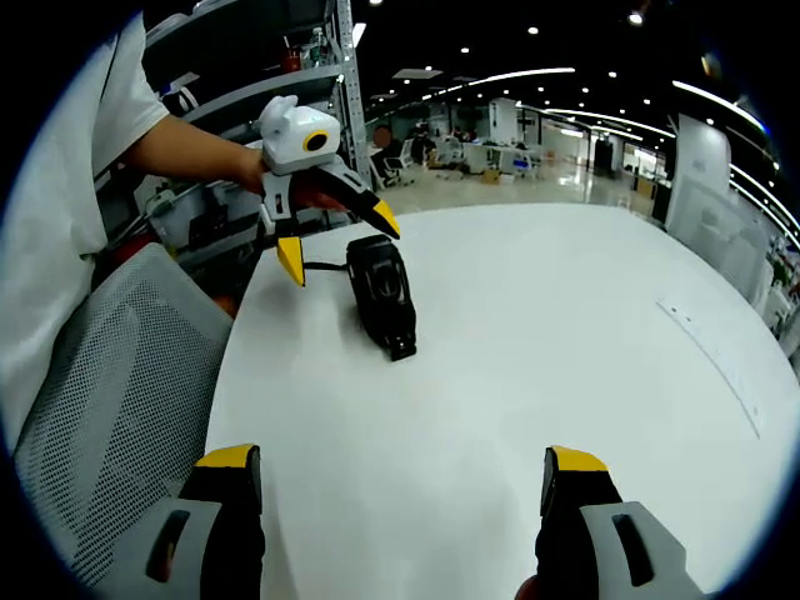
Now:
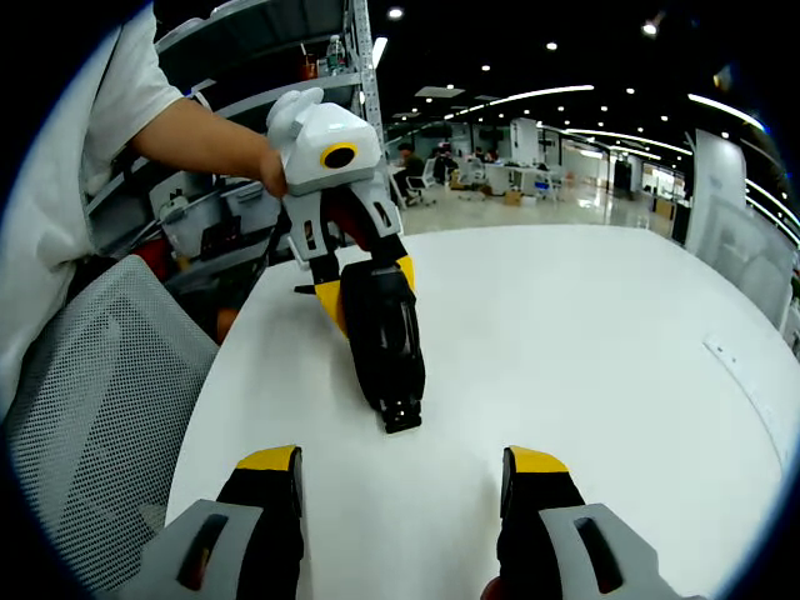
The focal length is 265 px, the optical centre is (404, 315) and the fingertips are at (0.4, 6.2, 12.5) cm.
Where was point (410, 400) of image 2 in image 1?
[407, 335]
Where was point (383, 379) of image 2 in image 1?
[387, 322]
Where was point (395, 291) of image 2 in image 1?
[391, 257]
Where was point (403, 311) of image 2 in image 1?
[397, 270]
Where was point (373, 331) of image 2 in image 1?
[377, 285]
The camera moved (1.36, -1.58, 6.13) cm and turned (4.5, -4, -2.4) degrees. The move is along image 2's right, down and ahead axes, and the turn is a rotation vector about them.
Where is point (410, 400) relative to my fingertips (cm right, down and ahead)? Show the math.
In image 1: (407, 335)
Lens distortion: too large to triangulate
Depth by eye ≈ 17.0 cm
Right of the camera = (x - centre x) * depth / focal length = (410 - 404) * 17.0 / 265 = 0.4 cm
Down from the camera = (y - centre y) * depth / focal length = (400 - 315) * 17.0 / 265 = 5.5 cm
From the fingertips = (right, down, depth) - fingertips = (0.4, 5.5, 17.0) - (0.4, 6.2, 12.5) = (0.0, -0.7, 4.5) cm
Would the fingertips close on that exact spot? no
